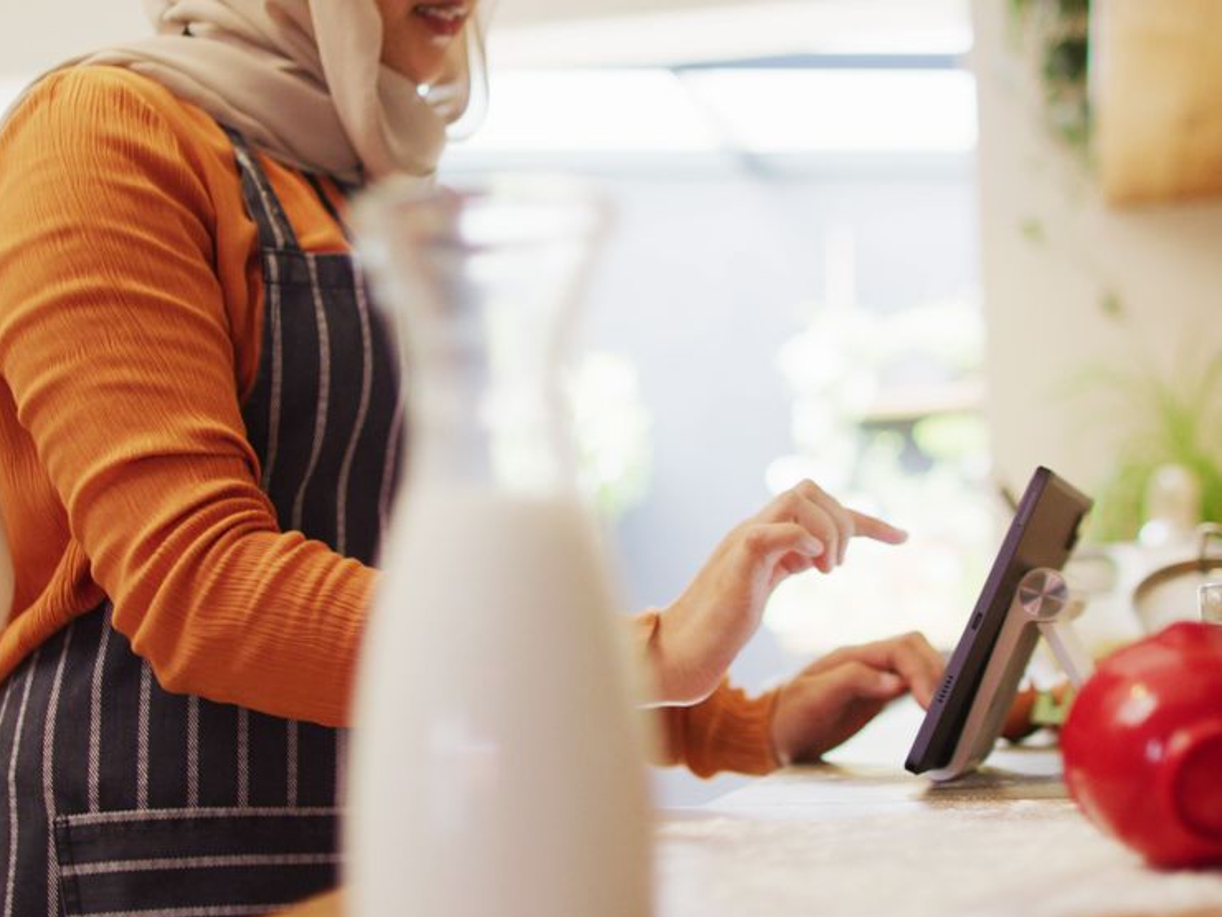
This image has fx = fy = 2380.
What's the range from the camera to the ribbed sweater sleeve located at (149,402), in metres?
1.16m
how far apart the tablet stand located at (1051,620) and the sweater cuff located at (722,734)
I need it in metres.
0.27m
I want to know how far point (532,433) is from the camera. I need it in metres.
0.84m
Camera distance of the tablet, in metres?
1.34m
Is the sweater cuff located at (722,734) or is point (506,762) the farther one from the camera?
the sweater cuff located at (722,734)
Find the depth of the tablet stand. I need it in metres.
1.35m
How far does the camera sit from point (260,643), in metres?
1.11m
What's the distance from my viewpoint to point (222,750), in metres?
1.27m
